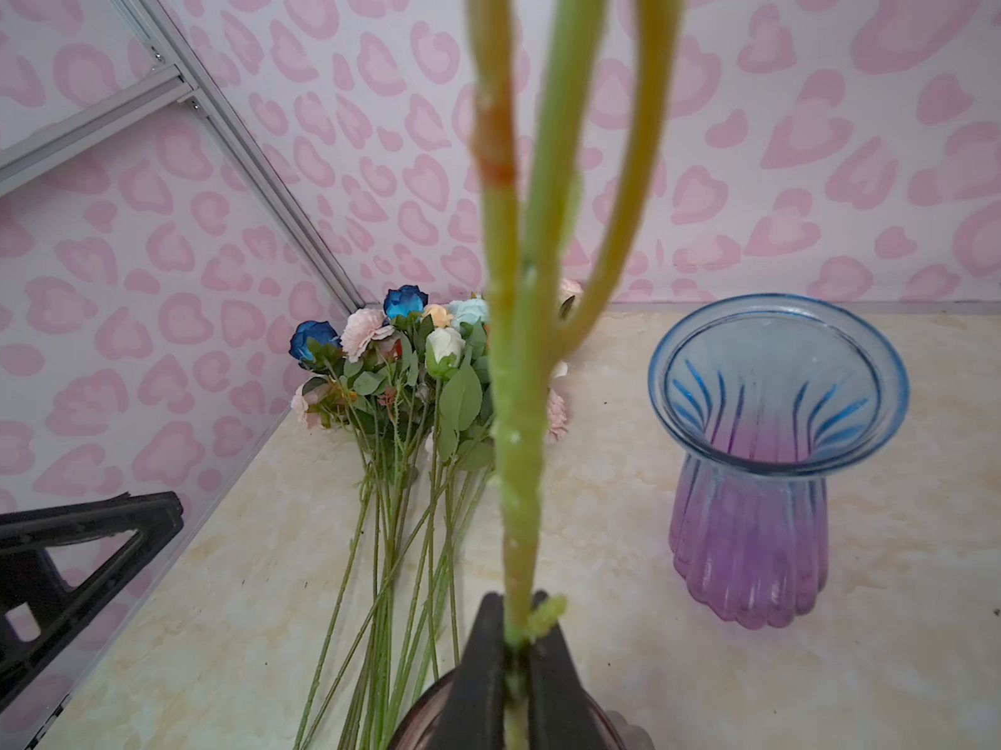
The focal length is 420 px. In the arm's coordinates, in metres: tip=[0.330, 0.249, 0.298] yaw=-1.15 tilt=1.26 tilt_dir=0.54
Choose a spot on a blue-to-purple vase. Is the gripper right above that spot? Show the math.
Blue-to-purple vase: pixel (777, 379)
Spot straight below the gripper: (651, 749)
Error right in the picture: about 0.115 m
Error up in the picture: about 0.123 m
Picture right, in the arm's axes = (cos(yaw), sin(yaw)) = (cos(-1.15), sin(-1.15)) = (0.408, -0.913)
Picture up, in the arm's axes = (-sin(yaw), cos(yaw)) = (0.913, 0.408)
Move = error right * picture right + error up * picture up = 0.115 * (0.408, -0.913) + 0.123 * (0.913, 0.408) = (0.159, -0.055) m
New position = tip + move = (0.330, 0.249) + (0.159, -0.055) = (0.489, 0.194) m
Length of the move = sqrt(0.159^2 + (-0.055)^2) = 0.168 m
Lined up (within 0.02 m)? 0.168 >= 0.02, so no
